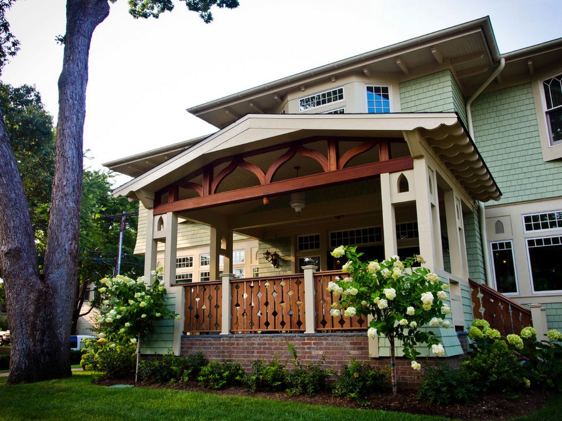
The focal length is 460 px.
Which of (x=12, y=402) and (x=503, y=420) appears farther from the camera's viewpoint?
(x=12, y=402)

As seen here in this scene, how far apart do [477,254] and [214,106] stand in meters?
7.61

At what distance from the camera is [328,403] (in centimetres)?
597

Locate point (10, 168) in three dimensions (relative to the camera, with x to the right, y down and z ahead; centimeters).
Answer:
(-511, -80, 877)

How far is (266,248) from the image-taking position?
12.8 meters

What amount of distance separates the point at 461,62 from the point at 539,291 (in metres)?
5.20

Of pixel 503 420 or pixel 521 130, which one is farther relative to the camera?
pixel 521 130

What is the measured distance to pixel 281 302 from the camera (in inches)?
305

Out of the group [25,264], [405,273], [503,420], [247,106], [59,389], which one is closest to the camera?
[503,420]

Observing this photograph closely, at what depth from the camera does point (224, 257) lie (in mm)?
11671

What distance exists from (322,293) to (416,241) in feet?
13.7

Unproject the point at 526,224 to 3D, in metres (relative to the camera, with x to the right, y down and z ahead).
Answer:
(5.30, 0.31, 10.03)

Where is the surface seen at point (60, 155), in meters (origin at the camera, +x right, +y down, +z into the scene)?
(-4.52, -1.12, 9.51)

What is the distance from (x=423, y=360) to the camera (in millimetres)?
6220

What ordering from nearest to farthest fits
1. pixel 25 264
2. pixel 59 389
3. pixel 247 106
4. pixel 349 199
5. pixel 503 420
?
pixel 503 420, pixel 59 389, pixel 25 264, pixel 349 199, pixel 247 106

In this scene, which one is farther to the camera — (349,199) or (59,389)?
(349,199)

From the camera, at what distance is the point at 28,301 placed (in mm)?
8427

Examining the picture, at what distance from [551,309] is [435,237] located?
393cm

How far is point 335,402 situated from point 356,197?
5143 mm

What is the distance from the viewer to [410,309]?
5.35 m

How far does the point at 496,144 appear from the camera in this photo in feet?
34.8

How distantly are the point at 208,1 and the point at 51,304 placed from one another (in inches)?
360

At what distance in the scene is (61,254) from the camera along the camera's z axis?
901cm
